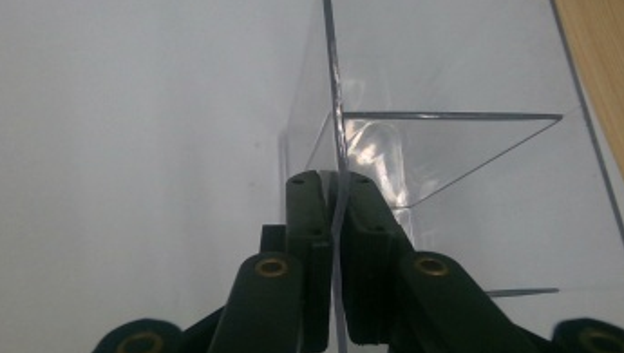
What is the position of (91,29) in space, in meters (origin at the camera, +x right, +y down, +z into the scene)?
(-0.110, -0.073, 0.187)

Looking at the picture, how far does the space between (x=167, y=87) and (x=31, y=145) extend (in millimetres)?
66

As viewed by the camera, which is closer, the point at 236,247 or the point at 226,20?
the point at 236,247

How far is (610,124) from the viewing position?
27.8cm

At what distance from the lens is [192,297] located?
0.166m

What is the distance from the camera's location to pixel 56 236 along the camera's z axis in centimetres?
15.8

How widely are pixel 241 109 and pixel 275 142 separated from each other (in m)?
0.024

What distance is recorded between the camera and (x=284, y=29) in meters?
0.216

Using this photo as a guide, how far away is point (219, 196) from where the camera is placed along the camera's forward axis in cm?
18.1

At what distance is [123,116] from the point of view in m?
0.179

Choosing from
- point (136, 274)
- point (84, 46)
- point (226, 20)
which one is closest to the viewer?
point (136, 274)

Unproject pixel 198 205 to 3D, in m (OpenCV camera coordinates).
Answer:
(-0.052, 0.013, 0.177)

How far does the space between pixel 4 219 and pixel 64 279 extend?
3.6 centimetres

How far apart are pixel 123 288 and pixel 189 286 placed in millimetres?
27

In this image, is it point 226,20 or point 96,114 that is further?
point 226,20

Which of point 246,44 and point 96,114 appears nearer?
point 96,114

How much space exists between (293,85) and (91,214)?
11.6cm

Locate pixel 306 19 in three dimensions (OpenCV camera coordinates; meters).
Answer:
(-0.003, -0.089, 0.222)

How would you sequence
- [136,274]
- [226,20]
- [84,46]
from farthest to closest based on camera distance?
[226,20] > [84,46] > [136,274]

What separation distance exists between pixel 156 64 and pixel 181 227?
83mm

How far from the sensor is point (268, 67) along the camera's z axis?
20.7cm

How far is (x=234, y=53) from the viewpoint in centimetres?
20.4

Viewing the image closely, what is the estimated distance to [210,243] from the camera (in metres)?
0.174
